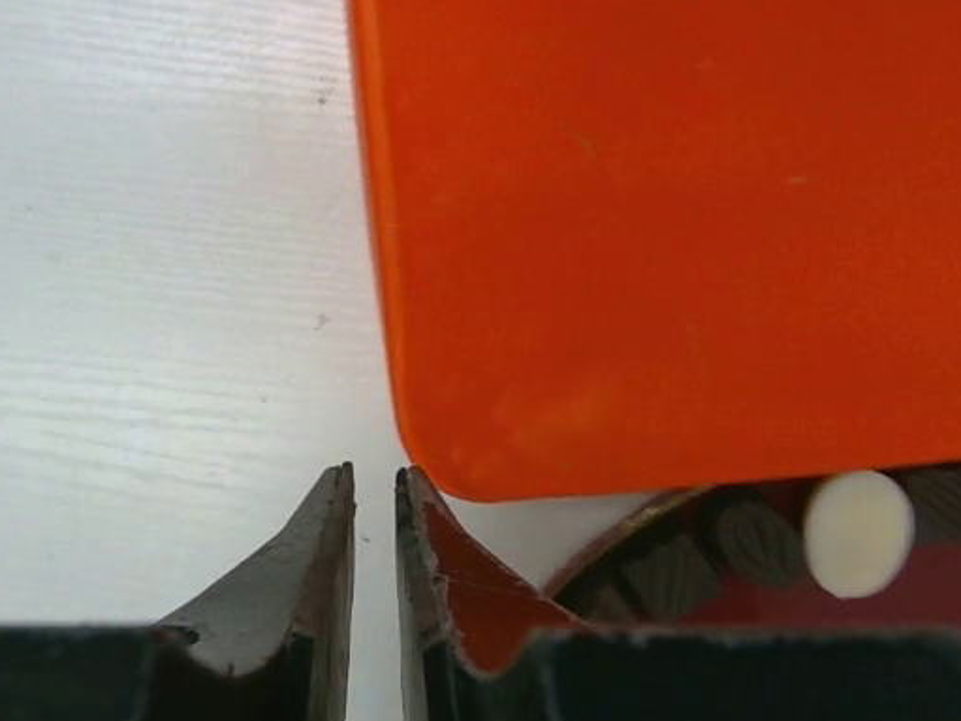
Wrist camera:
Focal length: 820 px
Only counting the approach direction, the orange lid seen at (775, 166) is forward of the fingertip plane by 68 mm.
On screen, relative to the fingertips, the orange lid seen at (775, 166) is higher.
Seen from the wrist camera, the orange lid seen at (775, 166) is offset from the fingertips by 88 mm to the right.
